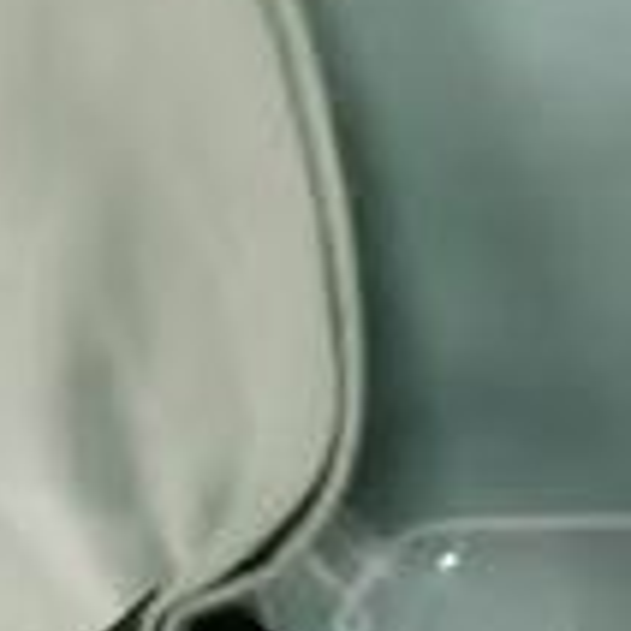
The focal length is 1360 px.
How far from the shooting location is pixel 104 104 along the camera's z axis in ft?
0.516

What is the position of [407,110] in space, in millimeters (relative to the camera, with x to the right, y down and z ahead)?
(9, -21, 140)

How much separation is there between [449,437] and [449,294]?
0.063 ft

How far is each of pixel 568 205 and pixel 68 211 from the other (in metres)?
0.062

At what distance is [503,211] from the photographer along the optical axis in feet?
0.464

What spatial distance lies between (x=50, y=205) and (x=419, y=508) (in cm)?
5.9

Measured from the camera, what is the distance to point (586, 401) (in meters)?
0.149

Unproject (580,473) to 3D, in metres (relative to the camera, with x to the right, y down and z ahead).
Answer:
(0.029, 0.017, 0.153)

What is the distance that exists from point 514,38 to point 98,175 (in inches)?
2.17

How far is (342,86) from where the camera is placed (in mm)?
142

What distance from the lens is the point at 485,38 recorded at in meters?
0.133

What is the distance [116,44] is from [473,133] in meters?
0.042

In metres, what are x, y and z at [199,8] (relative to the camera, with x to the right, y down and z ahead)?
(-0.012, -0.033, 0.146)

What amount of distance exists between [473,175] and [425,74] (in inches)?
0.45

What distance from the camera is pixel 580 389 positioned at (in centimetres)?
14.8

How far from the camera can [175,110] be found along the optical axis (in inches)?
6.06

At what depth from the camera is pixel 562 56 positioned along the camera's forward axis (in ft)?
0.427

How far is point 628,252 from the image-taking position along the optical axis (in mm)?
138
